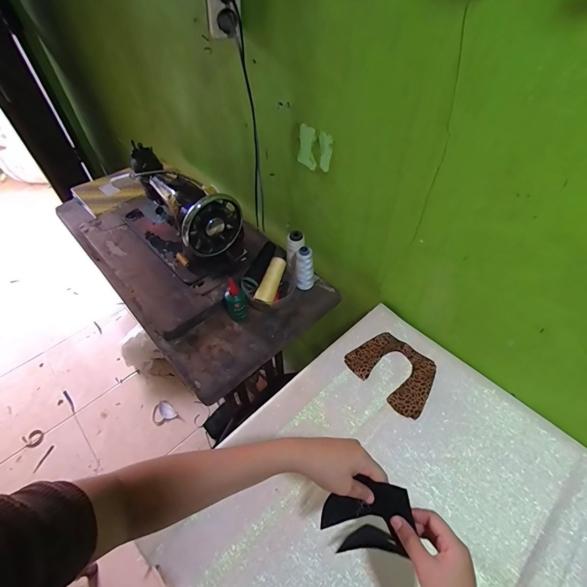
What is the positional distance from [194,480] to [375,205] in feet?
1.729

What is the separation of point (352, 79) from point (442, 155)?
7.62 inches

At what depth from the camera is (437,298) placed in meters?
0.636

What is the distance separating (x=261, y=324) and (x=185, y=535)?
0.386 m

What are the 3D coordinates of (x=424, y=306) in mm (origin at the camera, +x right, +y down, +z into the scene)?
(264, 25, 673)

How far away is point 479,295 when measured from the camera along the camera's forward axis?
565mm

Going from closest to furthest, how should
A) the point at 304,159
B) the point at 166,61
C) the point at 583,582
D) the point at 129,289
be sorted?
the point at 583,582 → the point at 304,159 → the point at 129,289 → the point at 166,61

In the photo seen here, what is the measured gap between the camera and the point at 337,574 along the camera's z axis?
46.7 centimetres

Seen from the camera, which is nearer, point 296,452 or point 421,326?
point 296,452

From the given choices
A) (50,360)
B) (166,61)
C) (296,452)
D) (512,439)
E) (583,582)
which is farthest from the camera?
(50,360)

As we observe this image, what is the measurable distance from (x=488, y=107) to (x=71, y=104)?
7.389ft

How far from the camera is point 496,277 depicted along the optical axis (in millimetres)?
524

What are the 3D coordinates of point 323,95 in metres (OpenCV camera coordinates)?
(0.053, -0.344, 0.582)

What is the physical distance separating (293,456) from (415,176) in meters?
0.450

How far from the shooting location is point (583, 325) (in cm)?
46.1

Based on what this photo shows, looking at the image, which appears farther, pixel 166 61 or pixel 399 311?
pixel 166 61

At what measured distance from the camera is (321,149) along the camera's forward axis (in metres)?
0.652

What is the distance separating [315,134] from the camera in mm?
644

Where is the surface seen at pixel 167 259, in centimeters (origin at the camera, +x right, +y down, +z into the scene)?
(-32.0, -8.8, 85.1)

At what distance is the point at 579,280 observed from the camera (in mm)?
437

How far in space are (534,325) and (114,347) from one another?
5.072ft

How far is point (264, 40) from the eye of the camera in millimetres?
599

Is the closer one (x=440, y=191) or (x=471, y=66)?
(x=471, y=66)
